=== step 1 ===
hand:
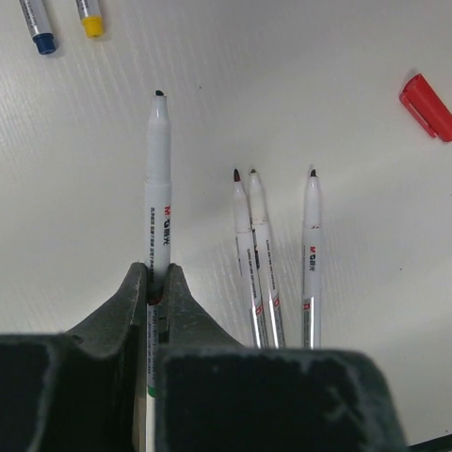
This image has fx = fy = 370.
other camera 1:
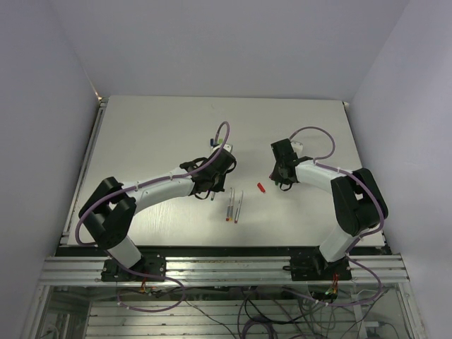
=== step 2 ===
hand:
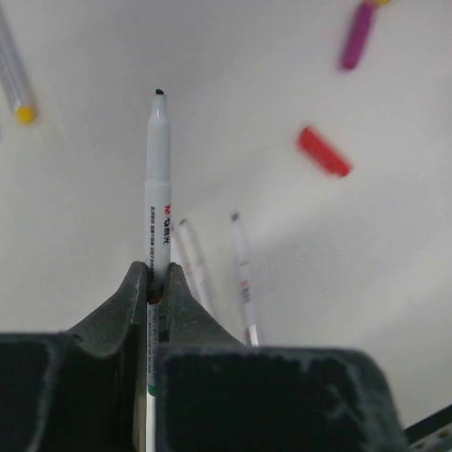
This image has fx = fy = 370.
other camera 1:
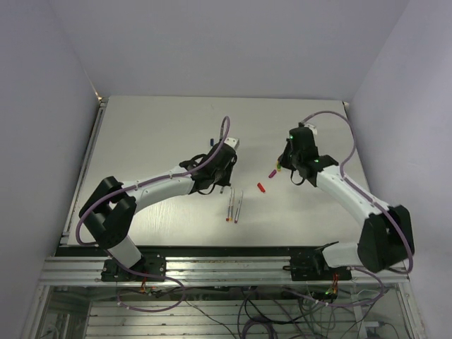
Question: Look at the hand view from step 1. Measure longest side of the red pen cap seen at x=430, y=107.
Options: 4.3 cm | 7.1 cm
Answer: 4.3 cm

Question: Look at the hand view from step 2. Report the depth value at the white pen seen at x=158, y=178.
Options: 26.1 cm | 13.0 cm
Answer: 13.0 cm

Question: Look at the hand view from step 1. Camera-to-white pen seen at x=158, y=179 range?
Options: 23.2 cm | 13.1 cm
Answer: 13.1 cm

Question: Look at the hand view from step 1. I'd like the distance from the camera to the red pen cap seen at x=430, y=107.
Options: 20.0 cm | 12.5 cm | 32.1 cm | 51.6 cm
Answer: 20.0 cm

